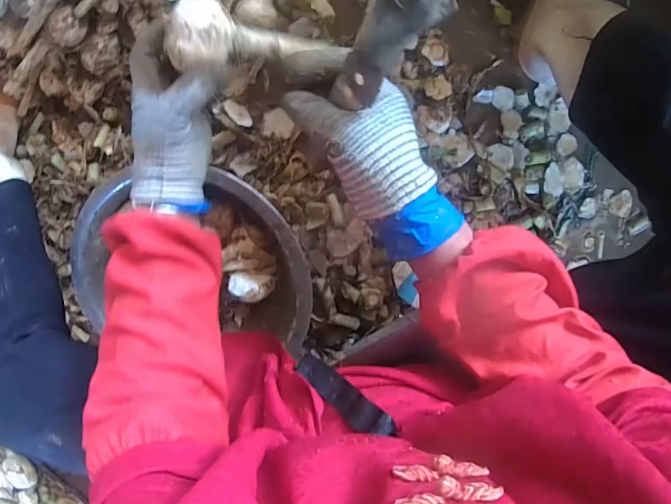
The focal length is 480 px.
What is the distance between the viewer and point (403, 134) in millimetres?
309

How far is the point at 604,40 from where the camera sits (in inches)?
13.89

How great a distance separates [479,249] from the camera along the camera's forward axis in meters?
0.300

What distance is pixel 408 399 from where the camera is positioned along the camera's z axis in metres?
0.342

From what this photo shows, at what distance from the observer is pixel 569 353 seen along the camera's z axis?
0.286m

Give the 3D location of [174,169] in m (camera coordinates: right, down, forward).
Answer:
(-0.124, -0.062, 0.348)

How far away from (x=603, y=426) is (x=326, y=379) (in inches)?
9.22

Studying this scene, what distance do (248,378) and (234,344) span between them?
7.9 centimetres

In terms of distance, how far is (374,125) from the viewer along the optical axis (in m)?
0.303

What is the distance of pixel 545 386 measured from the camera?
0.742ft

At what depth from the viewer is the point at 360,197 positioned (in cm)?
32.5

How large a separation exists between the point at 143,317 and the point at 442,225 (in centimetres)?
22.3

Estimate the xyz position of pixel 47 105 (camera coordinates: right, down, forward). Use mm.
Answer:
(-419, -210, 577)

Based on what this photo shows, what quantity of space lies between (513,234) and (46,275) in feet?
1.739

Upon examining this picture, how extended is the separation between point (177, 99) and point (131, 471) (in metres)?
0.254

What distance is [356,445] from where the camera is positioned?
26.1cm

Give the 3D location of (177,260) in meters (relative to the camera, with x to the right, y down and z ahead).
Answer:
(-0.117, 0.007, 0.340)
